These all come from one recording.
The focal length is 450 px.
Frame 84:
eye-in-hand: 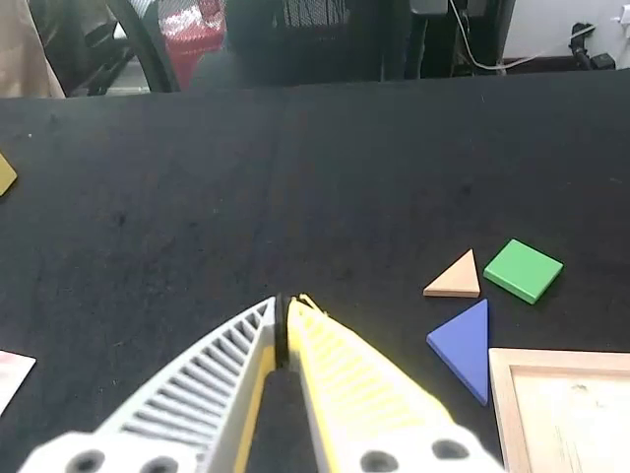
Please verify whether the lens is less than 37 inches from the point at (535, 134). Yes
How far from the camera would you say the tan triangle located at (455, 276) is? 11.8 inches
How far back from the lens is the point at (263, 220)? 14.4 inches
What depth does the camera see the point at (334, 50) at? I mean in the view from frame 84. 32.2 inches
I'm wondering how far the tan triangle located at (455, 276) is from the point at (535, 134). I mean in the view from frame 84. 7.1 inches
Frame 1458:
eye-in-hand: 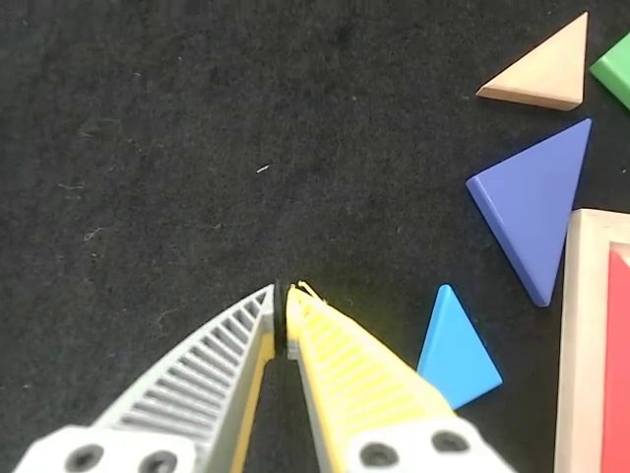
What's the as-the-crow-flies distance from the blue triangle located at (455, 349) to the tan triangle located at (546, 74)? 3.9 inches
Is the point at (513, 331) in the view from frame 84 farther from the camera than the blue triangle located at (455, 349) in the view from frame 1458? Yes
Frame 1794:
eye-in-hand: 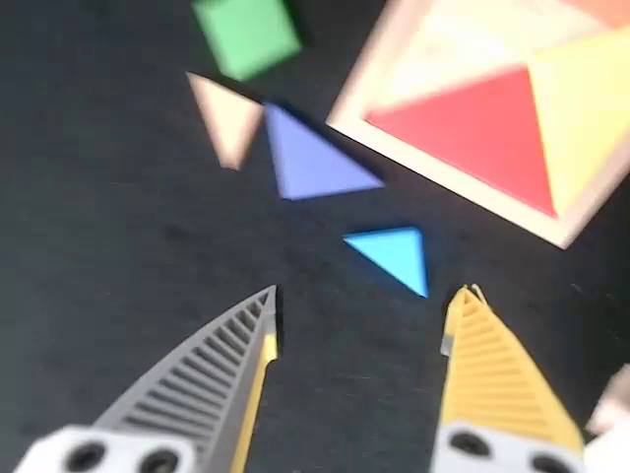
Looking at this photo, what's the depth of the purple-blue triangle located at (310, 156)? 8.4 inches
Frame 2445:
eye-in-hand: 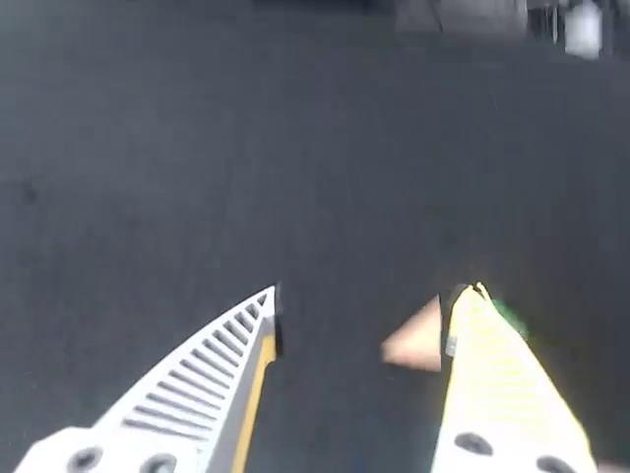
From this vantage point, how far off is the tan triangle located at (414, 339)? 11.1 inches
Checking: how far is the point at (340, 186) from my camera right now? 12.8 inches
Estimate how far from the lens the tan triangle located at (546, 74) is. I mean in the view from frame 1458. 6.2 inches
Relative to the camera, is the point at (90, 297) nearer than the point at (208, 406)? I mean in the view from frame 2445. No
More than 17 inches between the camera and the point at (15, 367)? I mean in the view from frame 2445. No
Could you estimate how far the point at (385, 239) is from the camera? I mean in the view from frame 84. 13.3 inches
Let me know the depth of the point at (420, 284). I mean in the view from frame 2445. 11.7 inches
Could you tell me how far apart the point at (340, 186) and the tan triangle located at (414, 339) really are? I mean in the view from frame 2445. 4.6 inches
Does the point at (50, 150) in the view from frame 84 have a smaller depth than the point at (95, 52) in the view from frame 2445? No
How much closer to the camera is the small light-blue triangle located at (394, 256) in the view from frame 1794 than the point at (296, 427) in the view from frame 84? 1.5 inches
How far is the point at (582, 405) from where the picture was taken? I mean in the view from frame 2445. 10.7 inches
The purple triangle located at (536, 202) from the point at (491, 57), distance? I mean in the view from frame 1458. 2.2 inches
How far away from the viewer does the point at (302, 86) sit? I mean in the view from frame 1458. 6.4 inches
